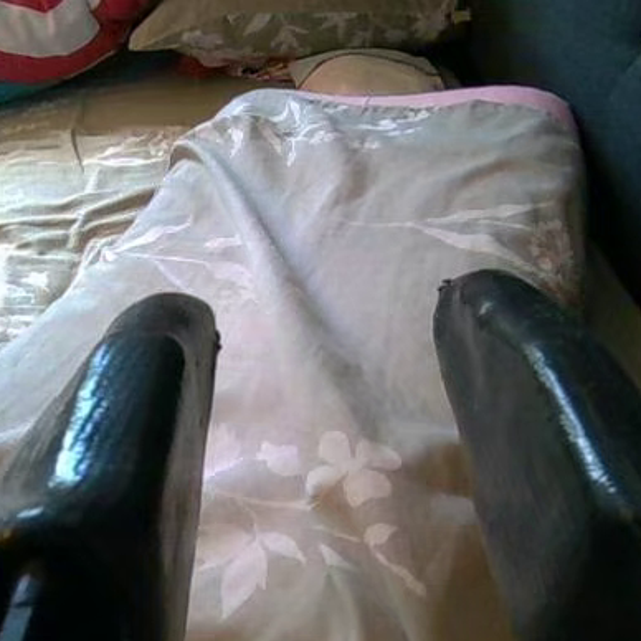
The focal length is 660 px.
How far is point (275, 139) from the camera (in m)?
0.58
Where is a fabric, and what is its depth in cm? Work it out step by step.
Position in the image: (215, 32)
Endpoints: (132, 33), (441, 33)
Apparent size = 441 - 132 = 309 px
Actual size ≈ 39.4 cm
Depth = focal length * actual size / apparent size = 660 * 39.4 / 309 = 84.2 cm
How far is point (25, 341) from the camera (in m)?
0.43
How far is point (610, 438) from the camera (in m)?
0.06
